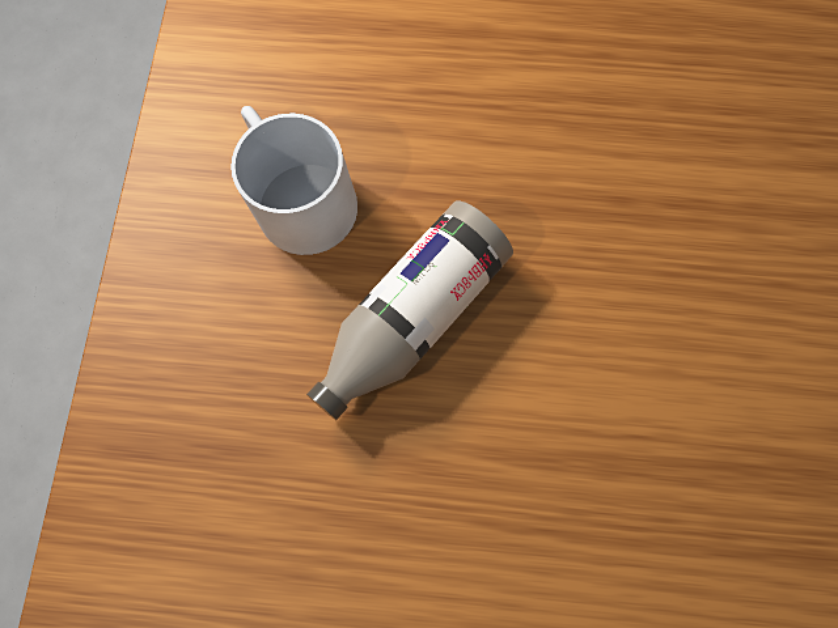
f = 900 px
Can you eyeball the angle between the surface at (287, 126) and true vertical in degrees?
0 degrees
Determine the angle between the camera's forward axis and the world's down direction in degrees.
18 degrees
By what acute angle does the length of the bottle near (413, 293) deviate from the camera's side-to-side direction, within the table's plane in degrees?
49 degrees
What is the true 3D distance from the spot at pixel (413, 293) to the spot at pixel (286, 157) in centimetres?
18.0 cm
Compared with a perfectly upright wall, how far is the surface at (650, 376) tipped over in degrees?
90 degrees
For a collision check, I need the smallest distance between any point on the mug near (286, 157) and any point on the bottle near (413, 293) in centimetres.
6.1 cm
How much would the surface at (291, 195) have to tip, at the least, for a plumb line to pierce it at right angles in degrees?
0 degrees
